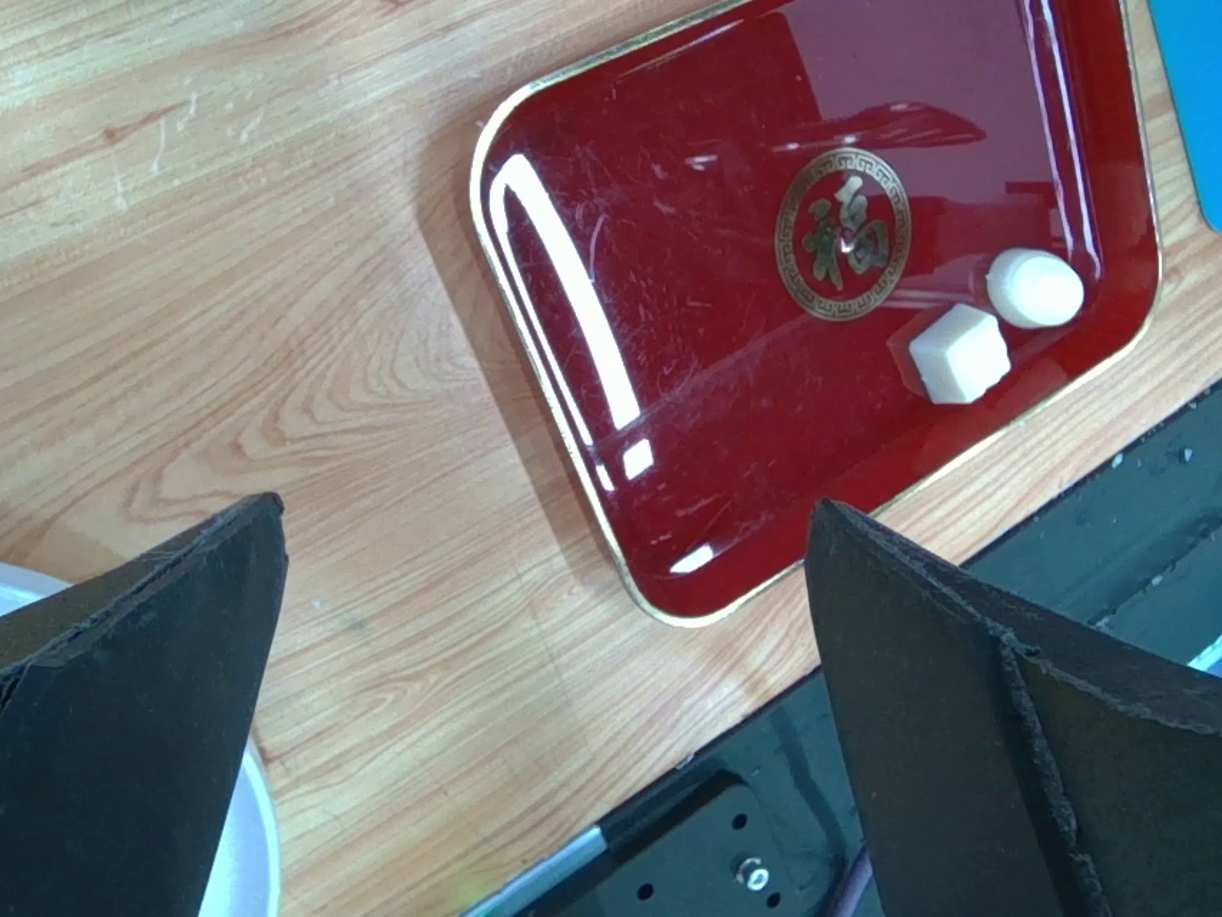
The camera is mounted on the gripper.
| distance camera to the red tray | 300 millimeters |
| the white cube seen at x=959, y=348 aperture needed | 31 millimeters |
| straight-line distance the white cube seen at x=959, y=348 to the red tray seen at x=914, y=69 | 92 millimeters |
| the white cube seen at x=959, y=348 distance from lens | 308 millimeters |
